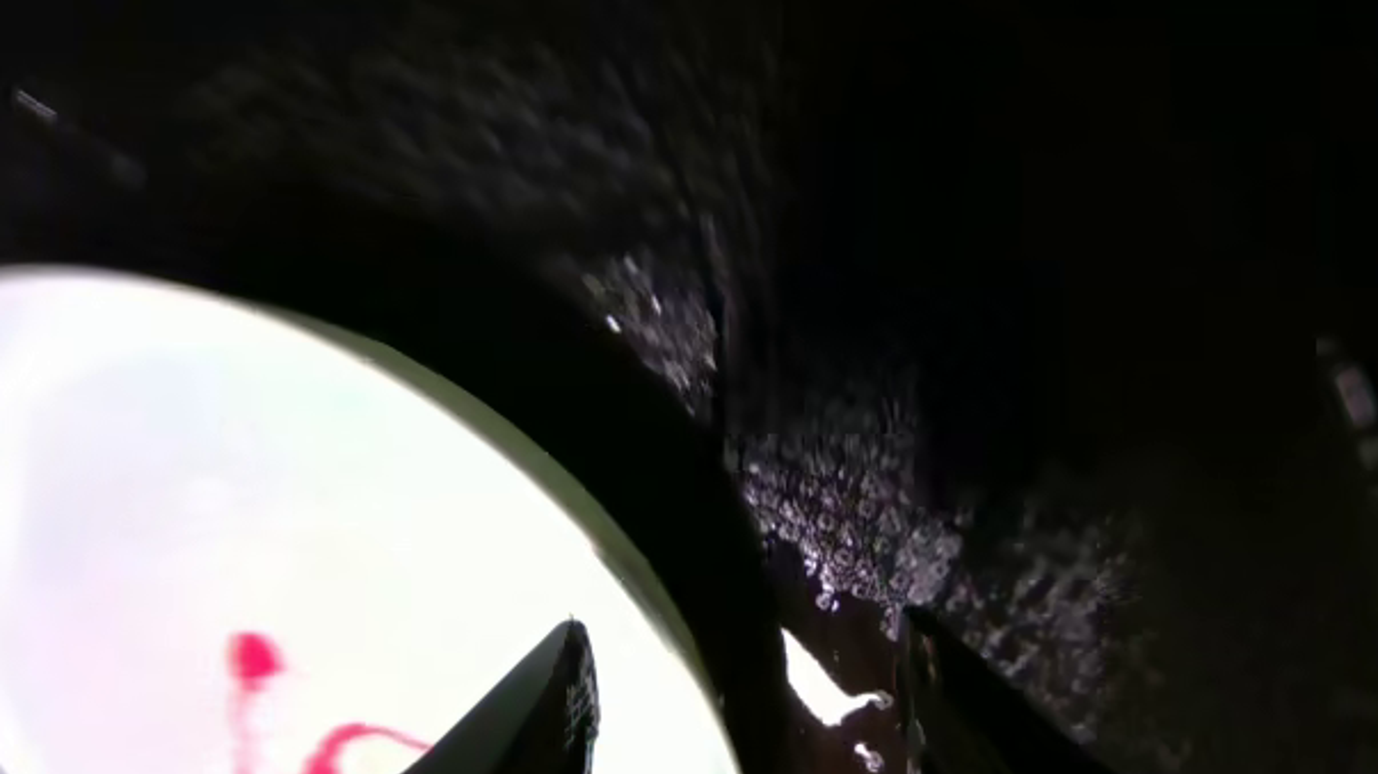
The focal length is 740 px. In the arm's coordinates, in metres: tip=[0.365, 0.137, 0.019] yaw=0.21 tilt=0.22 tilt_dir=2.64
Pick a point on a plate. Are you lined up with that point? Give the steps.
Plate: at (275, 498)
Going straight down, the gripper lands at: (752, 571)
Error right in the image ~ -0.084 m
Error up in the image ~ 0.007 m
Image right, in the arm's axes = (cos(yaw), sin(yaw)) = (cos(0.21), sin(0.21)) = (0.978, 0.208)
Image up, in the arm's axes = (-sin(yaw), cos(yaw)) = (-0.208, 0.978)
Move = error right * image right + error up * image up = -0.084 * (0.978, 0.208) + 0.007 * (-0.208, 0.978) = (-0.084, -0.011) m
New position = tip + move = (0.365, 0.137) + (-0.084, -0.011) = (0.281, 0.126) m
Distance to move = sqrt((-0.084)**2 + (-0.011)**2) = 0.085 m
Lined up (within 0.02 m)? 0.085 >= 0.02, so no
